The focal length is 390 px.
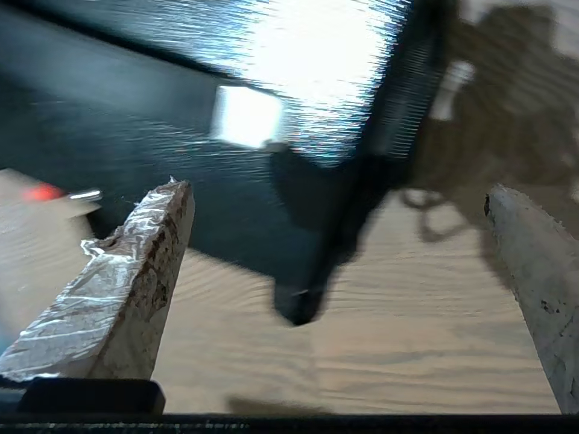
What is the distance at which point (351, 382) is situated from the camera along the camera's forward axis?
0.428m

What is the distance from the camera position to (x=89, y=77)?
198 millimetres

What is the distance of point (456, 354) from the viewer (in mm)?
373

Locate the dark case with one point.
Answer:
(102,132)

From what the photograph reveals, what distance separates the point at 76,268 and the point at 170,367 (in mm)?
174

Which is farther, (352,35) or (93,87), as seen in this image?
(93,87)

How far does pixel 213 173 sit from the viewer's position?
203 mm

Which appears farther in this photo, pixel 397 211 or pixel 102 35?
pixel 397 211

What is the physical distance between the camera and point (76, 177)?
0.231m

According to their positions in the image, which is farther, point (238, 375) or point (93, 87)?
point (238, 375)

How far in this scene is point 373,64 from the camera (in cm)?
15.8

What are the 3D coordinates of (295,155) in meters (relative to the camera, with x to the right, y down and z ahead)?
(0.003, -0.030, 0.185)

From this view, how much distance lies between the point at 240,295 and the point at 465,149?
0.270 metres

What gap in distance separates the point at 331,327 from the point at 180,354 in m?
0.210

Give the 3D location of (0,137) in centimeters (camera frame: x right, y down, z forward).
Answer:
(-16.9, -4.7, 23.4)

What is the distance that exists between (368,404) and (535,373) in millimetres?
179

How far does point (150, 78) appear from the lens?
18.8 cm

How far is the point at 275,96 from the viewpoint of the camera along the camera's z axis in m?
0.174
